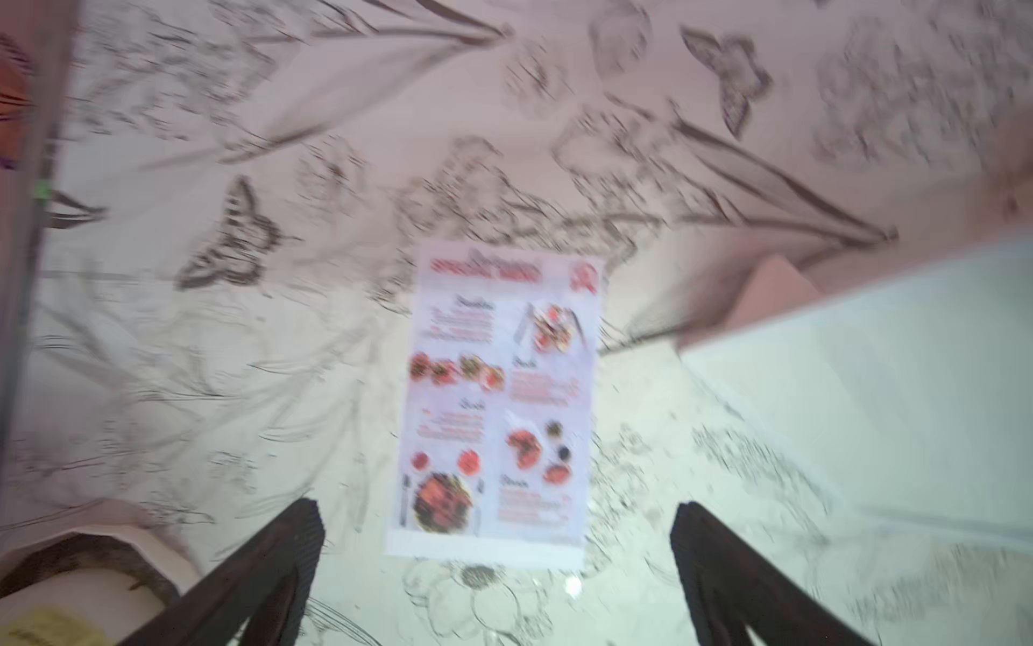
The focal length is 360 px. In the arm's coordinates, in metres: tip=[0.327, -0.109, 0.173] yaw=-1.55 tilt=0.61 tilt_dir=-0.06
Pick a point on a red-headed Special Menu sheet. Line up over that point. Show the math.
Red-headed Special Menu sheet: at (499, 402)
Spot straight below the gripper: (489, 426)
Gap right in the image ~ 0.006 m
Gap up in the image ~ 0.016 m
Image right, in the arm's axes = (cos(yaw), sin(yaw)) = (cos(-1.55), sin(-1.55)) = (0.021, -1.000)
Image up, in the arm's axes = (-sin(yaw), cos(yaw)) = (1.000, 0.021)
Move = gap right * image right + gap up * image up = 0.006 * (0.021, -1.000) + 0.016 * (1.000, 0.021) = (0.016, -0.006) m
Goal = tip + move = (0.327, -0.109) + (0.016, -0.006) = (0.343, -0.115) m
Distance to move = sqrt(0.016**2 + (-0.006)**2) = 0.017 m
Lined up already (within 0.02 m)? 0.017 < 0.02, so yes
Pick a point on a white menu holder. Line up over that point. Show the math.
White menu holder: at (894, 402)
Spot straight below the gripper: (489, 426)
Gap right in the image ~ 0.203 m
Gap up in the image ~ 0.021 m
Image right, in the arm's axes = (cos(yaw), sin(yaw)) = (cos(-1.55), sin(-1.55)) = (0.021, -1.000)
Image up, in the arm's axes = (-sin(yaw), cos(yaw)) = (1.000, 0.021)
Move = gap right * image right + gap up * image up = 0.203 * (0.021, -1.000) + 0.021 * (1.000, 0.021) = (0.025, -0.203) m
Goal = tip + move = (0.327, -0.109) + (0.025, -0.203) = (0.352, -0.312) m
Distance to move = sqrt(0.025**2 + (-0.203)**2) = 0.205 m
Lined up already (within 0.02 m)? 0.205 >= 0.02, so no
